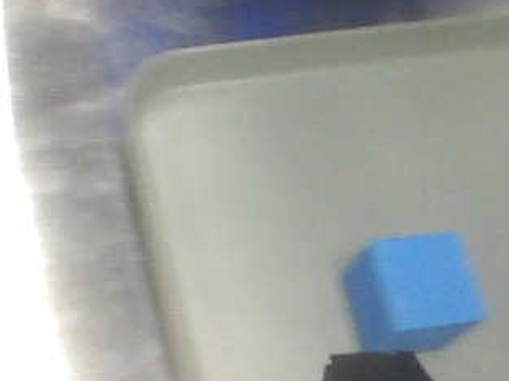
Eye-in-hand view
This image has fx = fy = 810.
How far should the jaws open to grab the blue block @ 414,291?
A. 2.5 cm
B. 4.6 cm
B. 4.6 cm
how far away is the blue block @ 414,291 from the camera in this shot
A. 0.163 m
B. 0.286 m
B. 0.286 m
